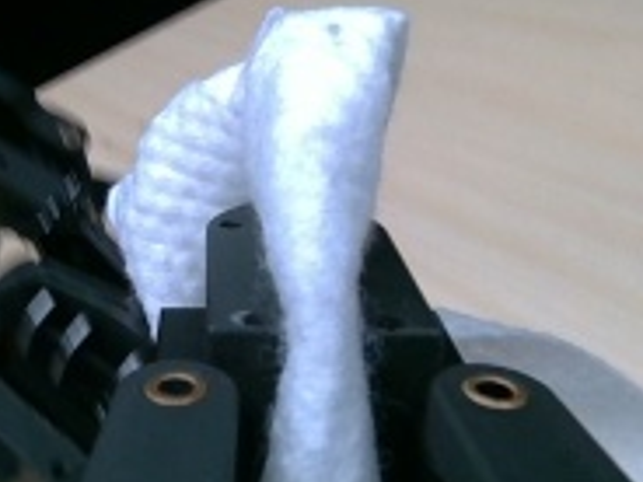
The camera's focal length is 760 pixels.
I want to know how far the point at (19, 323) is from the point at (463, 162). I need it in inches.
10.1 inches.
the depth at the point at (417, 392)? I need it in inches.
3.2 inches.
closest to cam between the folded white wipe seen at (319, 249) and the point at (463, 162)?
The folded white wipe seen at (319, 249).
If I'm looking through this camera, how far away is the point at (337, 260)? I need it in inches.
3.4 inches.
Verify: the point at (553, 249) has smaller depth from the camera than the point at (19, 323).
No.
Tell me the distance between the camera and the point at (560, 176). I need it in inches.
13.8 inches.
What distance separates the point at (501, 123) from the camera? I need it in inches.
15.3 inches.
